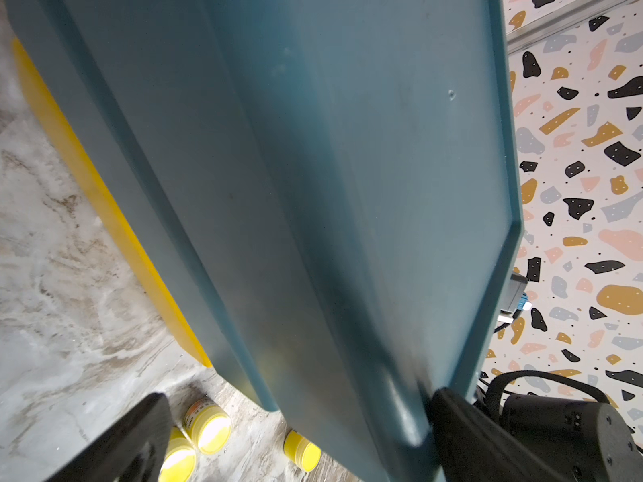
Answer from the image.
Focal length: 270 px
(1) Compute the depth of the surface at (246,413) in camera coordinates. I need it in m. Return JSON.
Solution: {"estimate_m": 0.284}
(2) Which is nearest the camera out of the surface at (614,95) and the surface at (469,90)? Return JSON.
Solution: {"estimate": "surface at (469,90)"}
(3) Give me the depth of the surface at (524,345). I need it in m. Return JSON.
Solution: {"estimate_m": 0.660}
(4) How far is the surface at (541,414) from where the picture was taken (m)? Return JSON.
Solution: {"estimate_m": 0.217}
